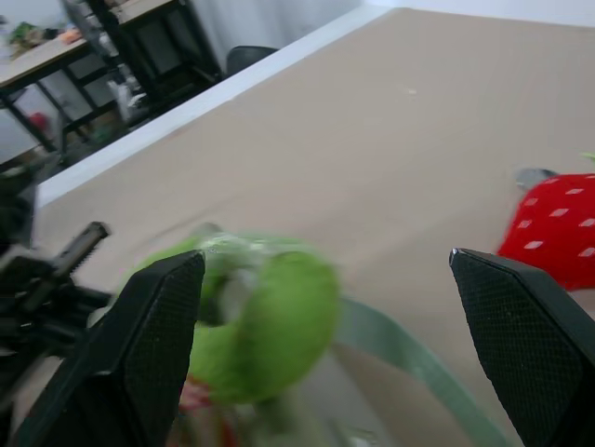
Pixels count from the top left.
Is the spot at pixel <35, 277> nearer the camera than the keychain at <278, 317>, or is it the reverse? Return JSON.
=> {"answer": "keychain at <278, 317>"}
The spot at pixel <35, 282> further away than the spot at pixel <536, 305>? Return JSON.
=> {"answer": true}
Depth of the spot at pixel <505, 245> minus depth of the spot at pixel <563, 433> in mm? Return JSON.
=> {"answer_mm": 170}
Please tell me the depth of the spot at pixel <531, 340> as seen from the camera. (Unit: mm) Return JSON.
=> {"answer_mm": 69}
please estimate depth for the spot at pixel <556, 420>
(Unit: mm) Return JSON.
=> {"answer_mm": 63}
